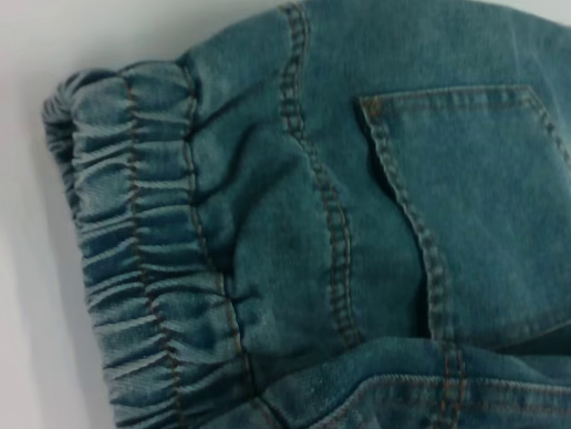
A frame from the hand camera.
Measure the gathered waist at (138, 252) to the surface at (169, 241), straight line. Don't use digits. Write NOT_FOUND for anything that's not in the picture.
Answer:
one centimetre
